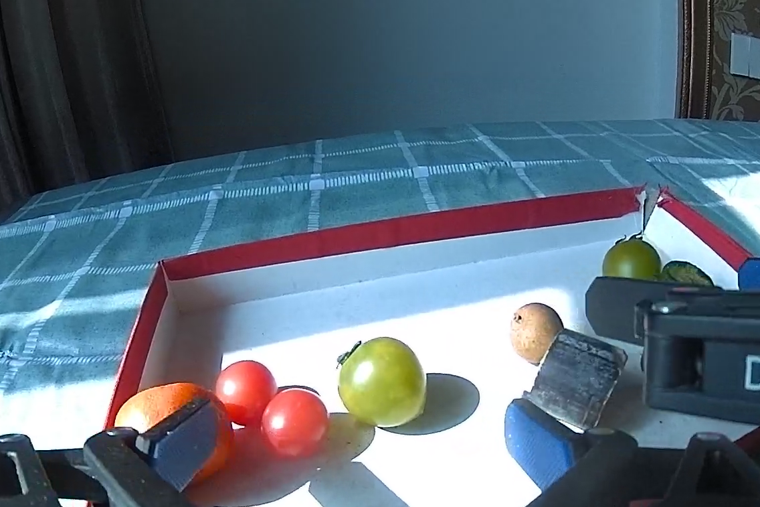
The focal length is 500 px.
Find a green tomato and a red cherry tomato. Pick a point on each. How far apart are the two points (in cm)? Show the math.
Green tomato: pixel (380, 379), depth ≈ 18.7 cm
Red cherry tomato: pixel (294, 418), depth ≈ 17.7 cm
Difference across the image ≈ 3.4 cm
Depth difference = 18.7 − 17.7 = 1.0 cm
Total distance = √(difference across the image² + depth difference²) = √(3.4² + 1.0²) = 3.5 cm
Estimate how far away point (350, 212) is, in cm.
38.1
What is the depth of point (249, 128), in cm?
117.4
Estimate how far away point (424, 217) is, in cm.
28.2
